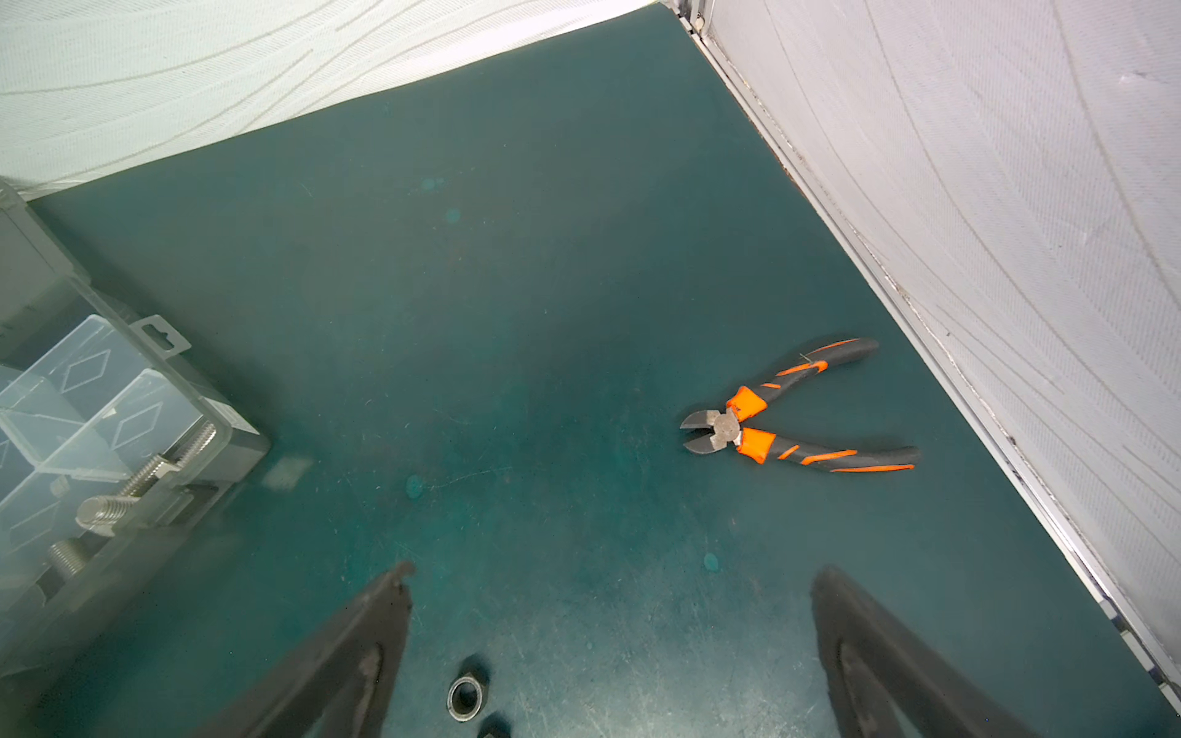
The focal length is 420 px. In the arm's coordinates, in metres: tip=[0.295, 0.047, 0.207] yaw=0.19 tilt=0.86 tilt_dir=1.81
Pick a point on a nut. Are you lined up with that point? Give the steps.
Nut: pixel (465, 697)
Going straight down, the gripper lands at: (620, 558)
Error right in the image ~ -0.097 m
Error up in the image ~ -0.073 m
Image right, in the arm's axes = (cos(yaw), sin(yaw)) = (cos(0.19), sin(0.19)) = (0.982, 0.189)
Image up, in the arm's axes = (-sin(yaw), cos(yaw)) = (-0.189, 0.982)
Move = error right * image right + error up * image up = -0.097 * (0.982, 0.189) + (-0.073) * (-0.189, 0.982) = (-0.081, -0.090) m
New position = tip + move = (0.295, 0.047) + (-0.081, -0.090) = (0.214, -0.043) m
Distance to move = sqrt((-0.081)**2 + (-0.090)**2) = 0.121 m
Lined up (within 0.02 m)? 0.121 >= 0.02, so no
